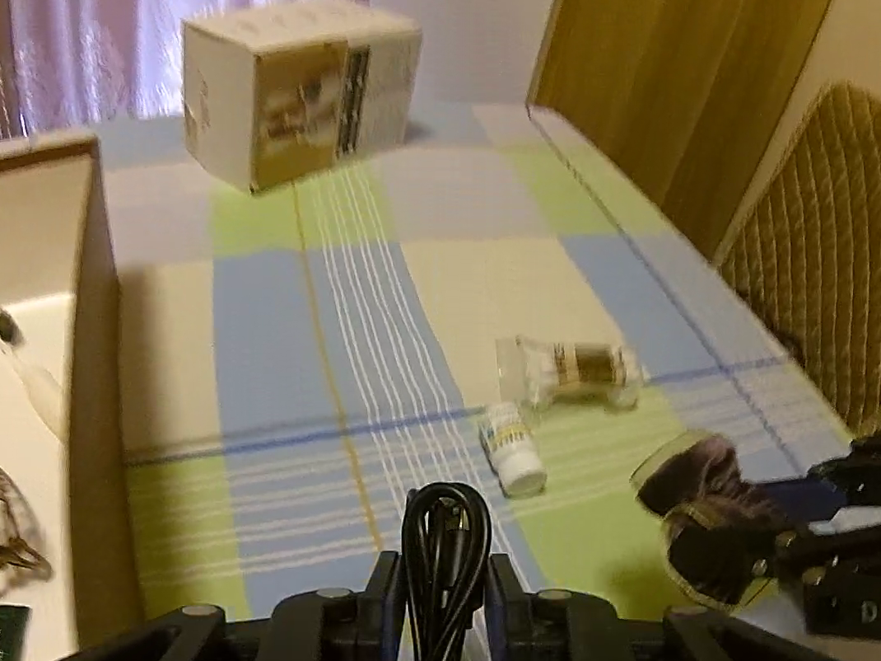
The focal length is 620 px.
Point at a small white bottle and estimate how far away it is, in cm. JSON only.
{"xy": [514, 447], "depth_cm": 33.3}
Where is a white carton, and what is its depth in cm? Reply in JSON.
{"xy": [295, 100], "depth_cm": 44.1}
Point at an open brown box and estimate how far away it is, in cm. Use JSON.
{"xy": [86, 240], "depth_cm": 24.4}
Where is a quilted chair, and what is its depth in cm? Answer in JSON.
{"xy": [880, 248], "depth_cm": 71.7}
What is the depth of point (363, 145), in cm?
54.1
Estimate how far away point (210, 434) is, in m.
0.33
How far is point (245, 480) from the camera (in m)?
0.31
